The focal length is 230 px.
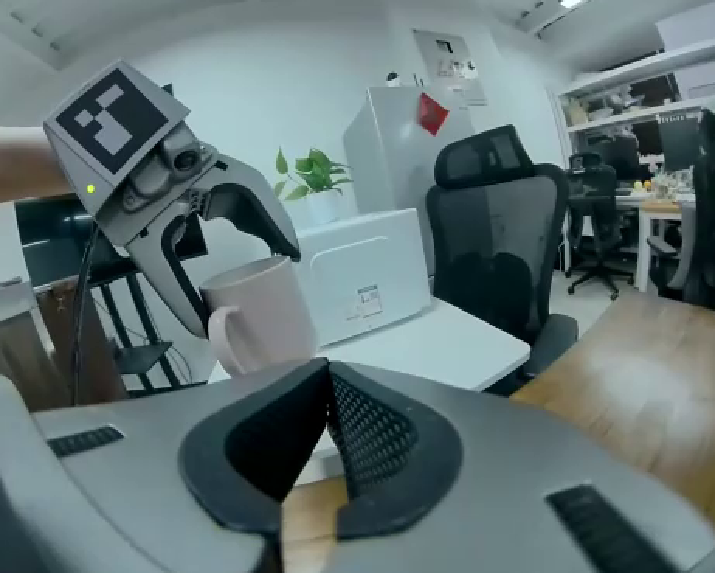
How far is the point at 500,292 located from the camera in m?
0.77

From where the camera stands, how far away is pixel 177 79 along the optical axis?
0.84 m

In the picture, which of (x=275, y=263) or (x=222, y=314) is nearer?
(x=222, y=314)

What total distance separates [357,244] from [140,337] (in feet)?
4.81

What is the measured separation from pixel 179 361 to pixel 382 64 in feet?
8.07

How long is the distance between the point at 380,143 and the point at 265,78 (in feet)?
3.17

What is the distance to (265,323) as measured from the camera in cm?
16.0

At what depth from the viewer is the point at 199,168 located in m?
0.13

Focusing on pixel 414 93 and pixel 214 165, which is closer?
pixel 214 165

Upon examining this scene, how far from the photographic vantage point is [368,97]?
768 millimetres

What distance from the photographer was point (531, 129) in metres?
1.51

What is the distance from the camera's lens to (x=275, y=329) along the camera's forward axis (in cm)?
16.5

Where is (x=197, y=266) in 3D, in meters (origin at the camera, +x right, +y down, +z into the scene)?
(-0.947, -0.093, 1.209)

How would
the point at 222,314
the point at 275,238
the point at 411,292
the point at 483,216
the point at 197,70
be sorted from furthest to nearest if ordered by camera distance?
the point at 197,70 → the point at 483,216 → the point at 411,292 → the point at 275,238 → the point at 222,314

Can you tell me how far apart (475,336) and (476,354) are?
56 mm

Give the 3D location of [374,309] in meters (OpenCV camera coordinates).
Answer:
(0.038, 0.052, 0.525)

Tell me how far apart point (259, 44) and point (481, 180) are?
1.58 meters

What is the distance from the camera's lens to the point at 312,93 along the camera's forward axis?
1133mm

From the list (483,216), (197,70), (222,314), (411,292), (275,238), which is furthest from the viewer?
(197,70)

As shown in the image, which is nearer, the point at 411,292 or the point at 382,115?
the point at 411,292

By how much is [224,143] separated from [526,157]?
1.47 metres

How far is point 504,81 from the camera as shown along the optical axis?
50.78 inches

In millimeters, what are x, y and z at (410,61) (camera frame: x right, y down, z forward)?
(402, -1446, 1115)
